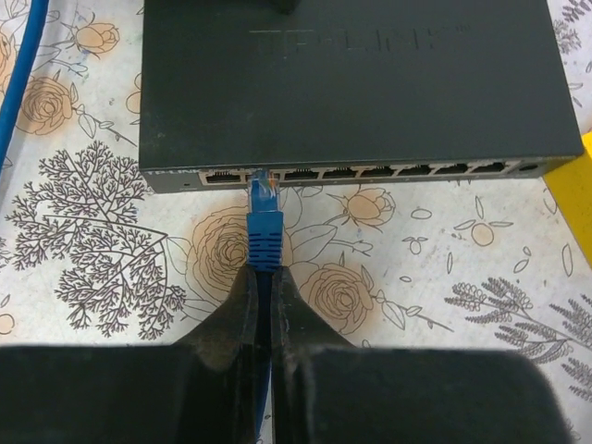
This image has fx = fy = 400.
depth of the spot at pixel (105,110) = 6.4 inches
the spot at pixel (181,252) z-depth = 6.0 inches
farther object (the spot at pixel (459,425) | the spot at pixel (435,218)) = the spot at pixel (435,218)
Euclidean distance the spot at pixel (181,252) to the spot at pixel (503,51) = 5.7 inches
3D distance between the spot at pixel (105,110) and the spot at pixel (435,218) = 5.7 inches
